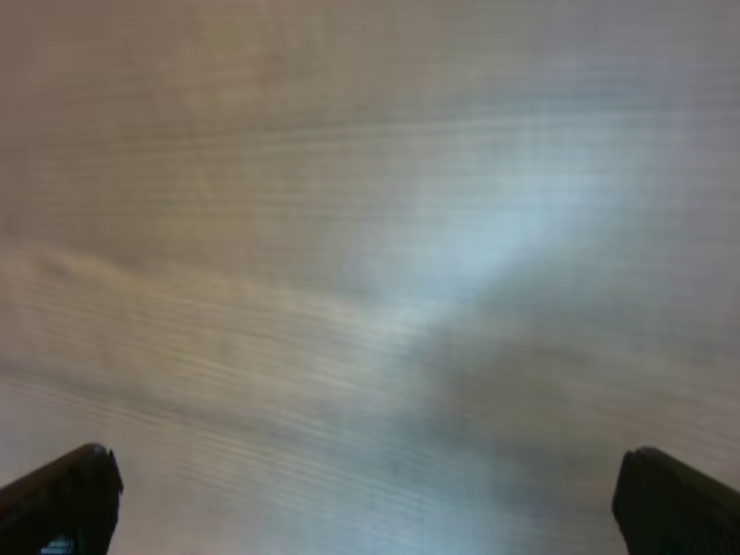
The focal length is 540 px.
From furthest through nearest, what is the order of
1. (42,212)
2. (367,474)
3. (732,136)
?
(42,212), (367,474), (732,136)

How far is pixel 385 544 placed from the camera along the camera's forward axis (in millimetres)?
269

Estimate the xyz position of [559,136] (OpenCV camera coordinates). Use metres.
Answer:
(0.088, -0.066, 0.251)

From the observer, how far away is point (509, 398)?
0.836ft

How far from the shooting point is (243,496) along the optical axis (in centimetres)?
28.9

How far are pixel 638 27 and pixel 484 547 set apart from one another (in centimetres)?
25.3

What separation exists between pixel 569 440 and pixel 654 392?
4.4cm

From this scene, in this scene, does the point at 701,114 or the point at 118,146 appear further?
the point at 118,146

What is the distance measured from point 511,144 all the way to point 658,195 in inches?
2.73

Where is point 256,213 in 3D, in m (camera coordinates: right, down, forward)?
(-0.061, -0.034, 0.289)

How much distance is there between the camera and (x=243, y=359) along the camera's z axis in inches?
11.40

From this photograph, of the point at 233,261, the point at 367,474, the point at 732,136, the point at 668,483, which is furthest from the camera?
the point at 233,261

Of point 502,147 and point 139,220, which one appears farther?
point 139,220

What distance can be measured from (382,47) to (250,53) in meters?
0.074

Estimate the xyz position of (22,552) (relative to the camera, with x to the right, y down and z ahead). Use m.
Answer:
(-0.046, 0.036, 0.069)

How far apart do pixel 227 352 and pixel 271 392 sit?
1.31 inches

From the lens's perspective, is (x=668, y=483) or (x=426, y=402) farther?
(x=426, y=402)

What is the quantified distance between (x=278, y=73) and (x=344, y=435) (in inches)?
7.64

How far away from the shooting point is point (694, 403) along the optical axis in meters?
0.235

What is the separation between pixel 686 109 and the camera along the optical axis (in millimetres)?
237

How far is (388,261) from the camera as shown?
0.270 meters

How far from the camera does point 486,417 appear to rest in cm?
25.7

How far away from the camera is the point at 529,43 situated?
25.4 cm
